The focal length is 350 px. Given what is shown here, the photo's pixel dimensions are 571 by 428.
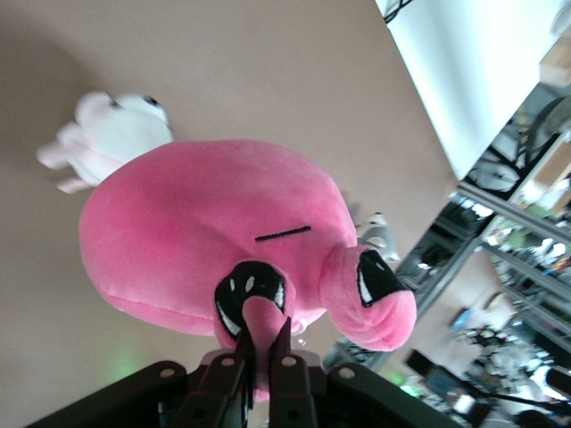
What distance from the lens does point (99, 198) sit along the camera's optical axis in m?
0.19

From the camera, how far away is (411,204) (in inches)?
44.70

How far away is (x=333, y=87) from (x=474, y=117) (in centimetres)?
63.2

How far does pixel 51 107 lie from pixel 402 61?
68.8 cm

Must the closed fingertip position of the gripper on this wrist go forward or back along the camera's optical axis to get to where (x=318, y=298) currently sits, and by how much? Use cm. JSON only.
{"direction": "forward", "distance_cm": 2.3}

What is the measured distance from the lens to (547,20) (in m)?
1.02

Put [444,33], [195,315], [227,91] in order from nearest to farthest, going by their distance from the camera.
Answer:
[195,315] → [227,91] → [444,33]

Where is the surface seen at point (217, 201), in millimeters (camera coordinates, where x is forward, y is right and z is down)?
(190, -39, -9)

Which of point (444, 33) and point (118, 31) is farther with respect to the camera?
point (444, 33)

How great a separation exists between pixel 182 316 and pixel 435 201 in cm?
120.1

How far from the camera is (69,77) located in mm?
437

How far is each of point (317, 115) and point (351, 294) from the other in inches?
23.36

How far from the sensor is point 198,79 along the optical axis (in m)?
0.53

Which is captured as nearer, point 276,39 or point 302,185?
point 302,185

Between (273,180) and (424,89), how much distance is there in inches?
32.00

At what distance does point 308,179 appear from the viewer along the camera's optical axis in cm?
20.4

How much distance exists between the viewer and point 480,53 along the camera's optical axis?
92.3cm

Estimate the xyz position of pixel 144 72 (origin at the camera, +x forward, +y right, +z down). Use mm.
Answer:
(485, -202, -205)

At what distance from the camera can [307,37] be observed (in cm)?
60.6

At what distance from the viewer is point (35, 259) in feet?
1.72

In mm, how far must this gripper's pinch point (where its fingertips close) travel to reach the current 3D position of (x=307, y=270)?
46

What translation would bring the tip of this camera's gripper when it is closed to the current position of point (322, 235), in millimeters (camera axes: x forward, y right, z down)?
(28, 29, -52)

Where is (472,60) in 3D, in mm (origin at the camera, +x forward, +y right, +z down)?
(919, 494, -423)

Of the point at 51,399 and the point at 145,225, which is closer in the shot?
the point at 145,225

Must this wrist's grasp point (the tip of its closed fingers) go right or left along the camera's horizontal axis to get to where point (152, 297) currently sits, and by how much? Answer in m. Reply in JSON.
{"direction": "left", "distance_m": 0.061}

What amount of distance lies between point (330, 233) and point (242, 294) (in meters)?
0.07

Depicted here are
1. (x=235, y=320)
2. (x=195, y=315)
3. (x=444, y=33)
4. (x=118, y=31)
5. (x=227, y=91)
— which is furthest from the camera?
(x=444, y=33)
